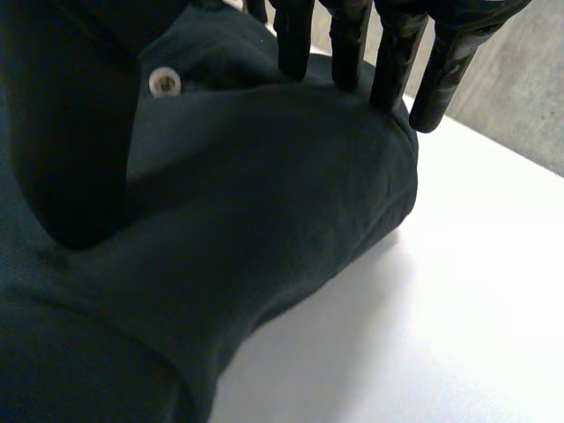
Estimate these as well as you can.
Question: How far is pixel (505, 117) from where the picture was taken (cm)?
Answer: 51.1 cm

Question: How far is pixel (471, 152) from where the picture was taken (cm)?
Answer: 48.0 cm

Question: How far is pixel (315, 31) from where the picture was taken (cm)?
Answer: 71.8 cm

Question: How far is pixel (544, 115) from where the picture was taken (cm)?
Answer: 47.8 cm

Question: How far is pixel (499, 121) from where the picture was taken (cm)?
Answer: 51.7 cm

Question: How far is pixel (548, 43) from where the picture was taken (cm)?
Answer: 45.7 cm

